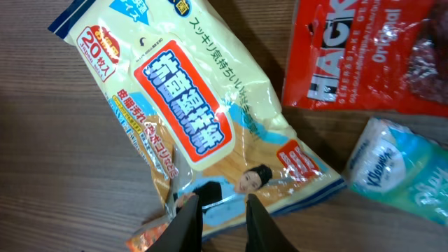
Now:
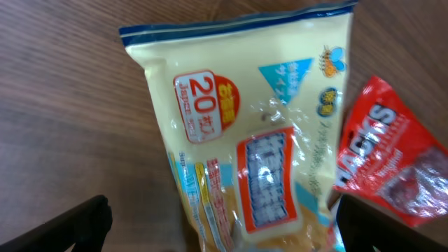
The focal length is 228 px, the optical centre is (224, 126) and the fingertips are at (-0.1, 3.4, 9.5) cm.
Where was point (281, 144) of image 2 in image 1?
[175, 61]
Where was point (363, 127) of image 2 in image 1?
[333, 9]
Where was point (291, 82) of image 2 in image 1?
[135, 1]
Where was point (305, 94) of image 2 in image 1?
[154, 4]
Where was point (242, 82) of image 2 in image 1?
[107, 22]
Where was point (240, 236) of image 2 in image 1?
[185, 163]
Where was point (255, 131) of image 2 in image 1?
[143, 57]
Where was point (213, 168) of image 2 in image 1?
[125, 98]
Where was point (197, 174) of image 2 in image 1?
[117, 105]
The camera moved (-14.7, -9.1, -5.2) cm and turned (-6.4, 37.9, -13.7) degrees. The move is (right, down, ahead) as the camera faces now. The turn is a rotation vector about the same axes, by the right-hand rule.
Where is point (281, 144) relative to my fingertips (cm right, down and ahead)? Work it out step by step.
Match in image 1: (175, 61)
Lens distortion: small
With the camera's turn undone = (175, 61) rotated by (6.4, -37.9, 13.7) degrees = (-19, -49)
Disparity in x = -19 - 281 = -300 px
Pixels from centre = -19 - 224 = -243 px
Depth = (focal length * move right - pixels from centre * move ahead) / disparity = (228 * (-14.7) - (-243) * (-5.2)) / (-300) = (-3351.6 - 1263.6) / (-300) = -4615.2 / (-300) = 15.4 cm
Right of the camera = (x - centre x) * depth / focal length = (281 - 224) * 15.4 / 228 = 3.9 cm
Down from the camera = (y - centre y) * depth / focal length = (144 - 126) * 15.4 / 228 = 1.2 cm
Offset = (right, down, depth) - fingertips = (3.9, 1.2, 15.4) - (-0.1, 3.4, 9.5) = (4.0, -2.2, 5.9) cm
Between the fingers? no
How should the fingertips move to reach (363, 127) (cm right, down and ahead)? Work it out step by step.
Match in image 1: (333, 9)
Lens distortion: small
With the camera's turn undone = (333, 9) rotated by (6.4, -37.9, 13.7) degrees = (203, 1)
Disparity in x = 203 - 363 = -160 px
Pixels from centre = 203 - 224 = -21 px
Depth = (focal length * move right - pixels from centre * move ahead) / disparity = (228 * (-14.7) - (-21) * (-5.2)) / (-160) = (-3351.6 - 109.2) / (-160) = -3460.8 / (-160) = 21.6 cm
Right of the camera = (x - centre x) * depth / focal length = (363 - 224) * 21.6 / 228 = 13.2 cm
Down from the camera = (y - centre y) * depth / focal length = (127 - 126) * 21.6 / 228 = 0.1 cm
Offset = (right, down, depth) - fingertips = (13.2, 0.1, 21.6) - (-0.1, 3.4, 9.5) = (13.3, -3.3, 12.1) cm
Between the fingers? no
